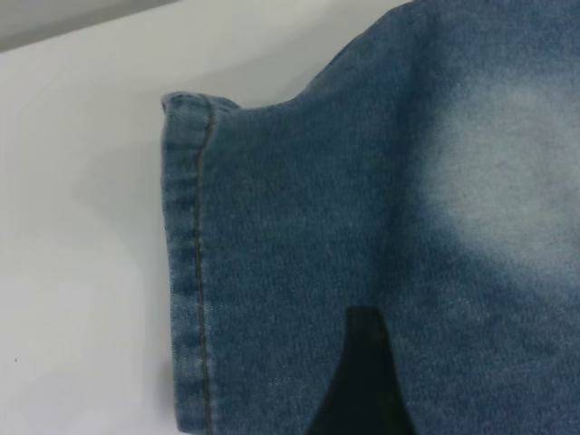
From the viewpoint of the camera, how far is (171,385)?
10.07 inches

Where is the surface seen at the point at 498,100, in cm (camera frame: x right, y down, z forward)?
(8.7, -5.4, 24.1)

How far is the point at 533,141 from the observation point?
0.242m

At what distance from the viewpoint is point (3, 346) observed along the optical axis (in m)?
0.255

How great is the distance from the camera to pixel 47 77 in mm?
280

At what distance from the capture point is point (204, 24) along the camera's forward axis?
11.45 inches

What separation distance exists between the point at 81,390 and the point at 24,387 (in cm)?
2.5

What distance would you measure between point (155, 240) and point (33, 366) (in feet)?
0.255

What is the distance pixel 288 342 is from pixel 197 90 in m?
0.137

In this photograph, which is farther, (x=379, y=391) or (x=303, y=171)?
(x=303, y=171)

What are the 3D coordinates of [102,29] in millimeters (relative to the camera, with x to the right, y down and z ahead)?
(-99, -100, 287)

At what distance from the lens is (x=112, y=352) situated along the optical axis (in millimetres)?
258

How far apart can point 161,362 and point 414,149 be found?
0.150 meters

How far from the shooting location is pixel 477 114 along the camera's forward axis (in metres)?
0.239

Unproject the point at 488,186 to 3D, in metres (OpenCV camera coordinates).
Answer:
(0.081, -0.016, 0.237)

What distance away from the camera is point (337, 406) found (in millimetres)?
87

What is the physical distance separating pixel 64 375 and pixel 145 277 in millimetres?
56

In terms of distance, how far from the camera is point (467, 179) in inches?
9.28

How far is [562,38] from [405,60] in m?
0.069

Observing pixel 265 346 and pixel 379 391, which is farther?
pixel 265 346

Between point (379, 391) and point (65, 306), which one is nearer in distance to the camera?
point (379, 391)
